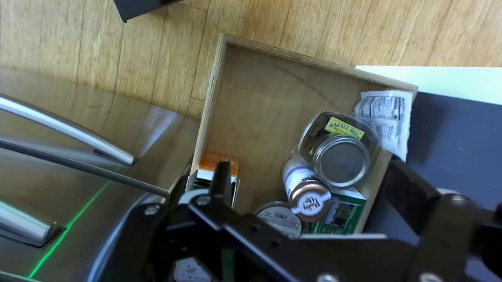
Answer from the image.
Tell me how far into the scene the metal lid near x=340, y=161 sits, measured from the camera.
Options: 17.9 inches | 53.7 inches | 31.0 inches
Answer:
17.9 inches
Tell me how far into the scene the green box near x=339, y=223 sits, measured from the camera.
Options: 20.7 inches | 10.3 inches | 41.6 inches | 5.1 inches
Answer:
20.7 inches
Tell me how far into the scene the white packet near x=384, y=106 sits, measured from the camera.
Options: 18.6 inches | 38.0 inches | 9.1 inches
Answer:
18.6 inches
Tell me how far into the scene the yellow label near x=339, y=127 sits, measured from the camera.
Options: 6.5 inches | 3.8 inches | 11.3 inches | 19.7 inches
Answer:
19.7 inches
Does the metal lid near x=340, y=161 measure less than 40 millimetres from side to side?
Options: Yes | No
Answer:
No
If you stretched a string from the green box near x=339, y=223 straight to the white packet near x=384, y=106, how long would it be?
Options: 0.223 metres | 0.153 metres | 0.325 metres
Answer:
0.223 metres
